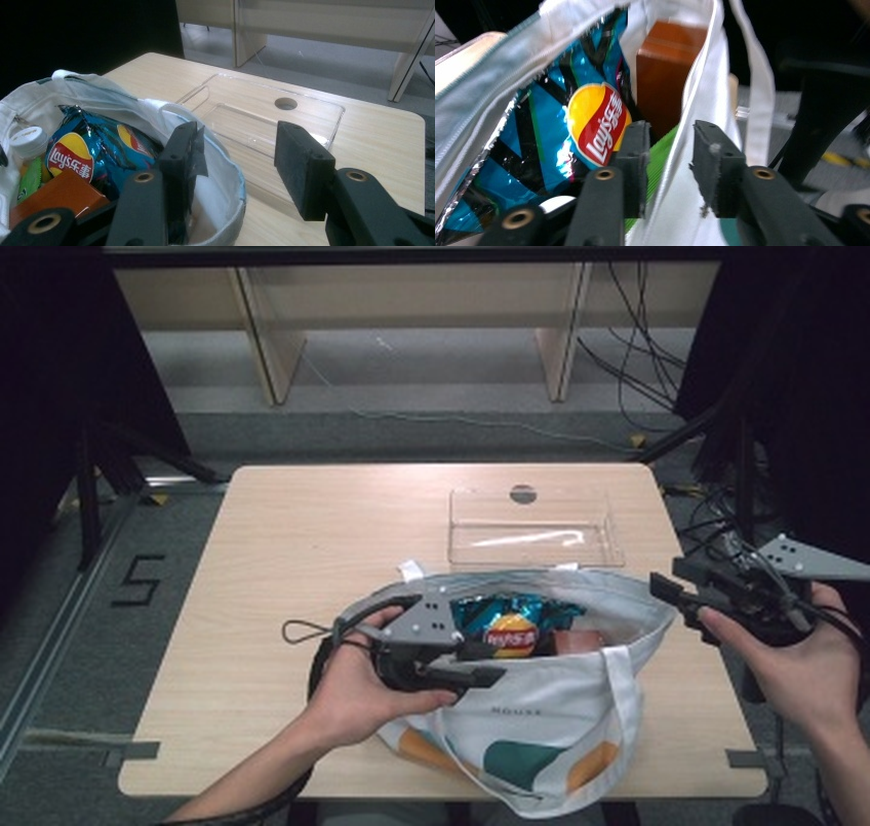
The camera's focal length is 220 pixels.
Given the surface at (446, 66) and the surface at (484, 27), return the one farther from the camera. the surface at (484, 27)
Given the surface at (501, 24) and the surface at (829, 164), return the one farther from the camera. the surface at (501, 24)
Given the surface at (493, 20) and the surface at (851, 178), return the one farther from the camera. the surface at (493, 20)
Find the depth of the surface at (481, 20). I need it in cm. roughly 118.8 cm
